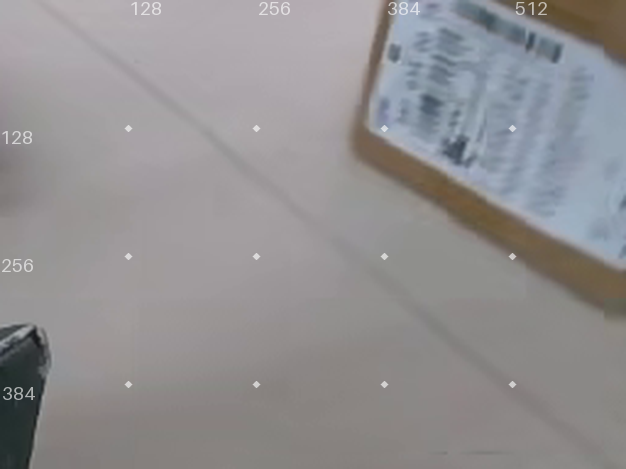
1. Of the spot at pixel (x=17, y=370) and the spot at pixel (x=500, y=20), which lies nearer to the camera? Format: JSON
{"value": "spot at pixel (x=17, y=370)"}
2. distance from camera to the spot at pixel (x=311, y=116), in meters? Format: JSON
{"value_m": 0.423}
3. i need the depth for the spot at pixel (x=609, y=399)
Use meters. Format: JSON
{"value_m": 0.306}
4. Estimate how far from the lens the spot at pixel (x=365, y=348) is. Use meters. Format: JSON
{"value_m": 0.300}
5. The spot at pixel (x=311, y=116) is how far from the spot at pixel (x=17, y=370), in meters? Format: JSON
{"value_m": 0.339}
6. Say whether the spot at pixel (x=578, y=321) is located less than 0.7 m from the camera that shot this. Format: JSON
{"value": true}
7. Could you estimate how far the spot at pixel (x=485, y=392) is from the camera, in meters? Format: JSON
{"value_m": 0.296}
